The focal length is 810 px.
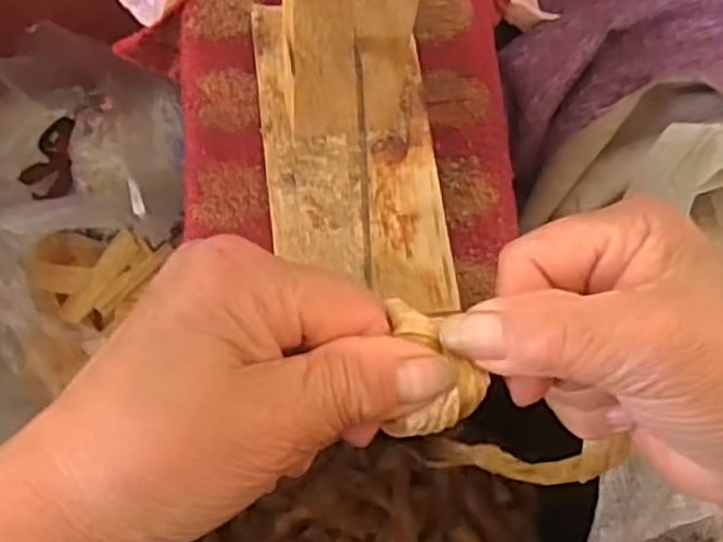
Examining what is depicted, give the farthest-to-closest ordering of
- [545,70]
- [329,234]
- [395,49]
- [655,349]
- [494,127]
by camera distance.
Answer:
[545,70]
[494,127]
[329,234]
[395,49]
[655,349]

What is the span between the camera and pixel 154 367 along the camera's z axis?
0.198 metres

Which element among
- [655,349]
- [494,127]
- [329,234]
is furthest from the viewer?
[494,127]

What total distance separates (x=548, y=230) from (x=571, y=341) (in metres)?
0.044

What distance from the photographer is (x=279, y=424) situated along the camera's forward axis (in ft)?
0.655

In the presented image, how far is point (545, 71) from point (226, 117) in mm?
190

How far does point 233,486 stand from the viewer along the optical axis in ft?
0.646

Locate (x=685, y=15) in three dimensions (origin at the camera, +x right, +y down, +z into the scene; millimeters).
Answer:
(185, -146, 461)

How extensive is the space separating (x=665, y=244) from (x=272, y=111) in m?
0.183

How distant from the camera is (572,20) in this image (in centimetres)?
47.1

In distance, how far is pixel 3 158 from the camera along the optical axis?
31.98 inches

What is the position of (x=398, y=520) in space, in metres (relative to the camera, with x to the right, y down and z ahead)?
(0.025, 0.164, 0.534)

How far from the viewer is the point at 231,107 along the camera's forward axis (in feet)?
1.195

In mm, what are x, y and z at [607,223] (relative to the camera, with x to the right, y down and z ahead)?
(70, -13, 230)

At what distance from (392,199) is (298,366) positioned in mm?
139

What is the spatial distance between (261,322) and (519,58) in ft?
1.016

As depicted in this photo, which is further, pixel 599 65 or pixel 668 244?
pixel 599 65

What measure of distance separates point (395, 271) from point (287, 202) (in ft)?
0.173

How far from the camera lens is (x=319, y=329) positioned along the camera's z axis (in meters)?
0.217

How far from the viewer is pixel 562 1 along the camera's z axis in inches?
21.41

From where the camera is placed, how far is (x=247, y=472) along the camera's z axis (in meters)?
0.197

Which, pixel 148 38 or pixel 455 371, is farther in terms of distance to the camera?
pixel 148 38
